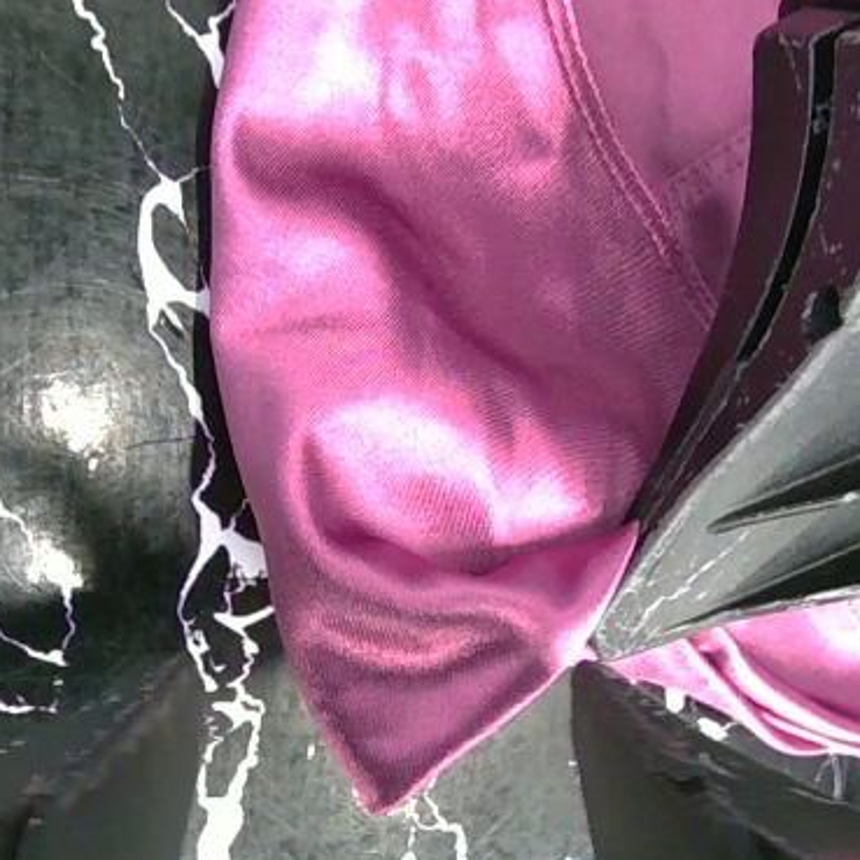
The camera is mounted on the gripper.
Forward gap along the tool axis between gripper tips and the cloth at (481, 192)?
Approx. 86 mm
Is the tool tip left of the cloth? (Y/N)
Y
